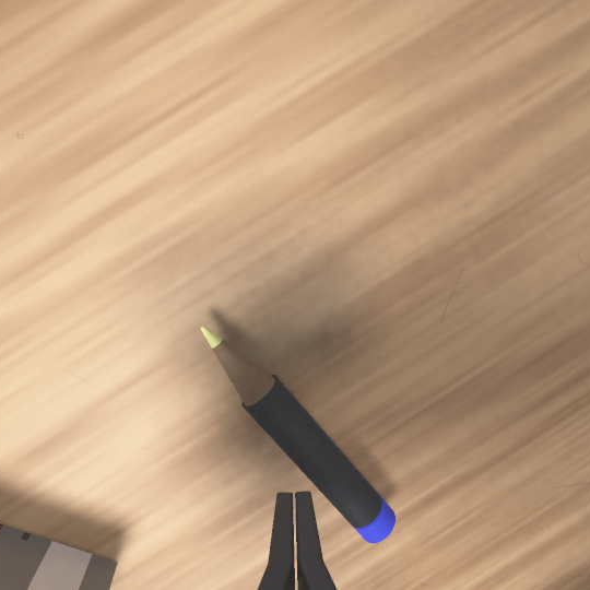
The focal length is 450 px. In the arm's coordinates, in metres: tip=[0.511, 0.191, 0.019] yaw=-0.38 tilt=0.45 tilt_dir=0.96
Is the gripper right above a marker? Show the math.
Marker: pixel (305, 443)
Where the gripper would land: (281, 443)
Error right in the picture ≈ 0.007 m
Error up in the picture ≈ 0.008 m
Picture right, in the arm's axes = (cos(yaw), sin(yaw)) = (cos(-0.38), sin(-0.38)) = (0.929, -0.371)
Picture up, in the arm's axes = (-sin(yaw), cos(yaw)) = (0.371, 0.929)
Move = error right × picture right + error up × picture up = 0.007 × (0.929, -0.371) + 0.008 × (0.371, 0.929) = (0.009, 0.005) m
Goal = tip + move = (0.511, 0.191) + (0.009, 0.005) = (0.520, 0.196) m
Length of the move = √(0.009² + 0.005²) = 0.010 m
Lined up (within 0.02 m)? 0.010 < 0.02, so yes
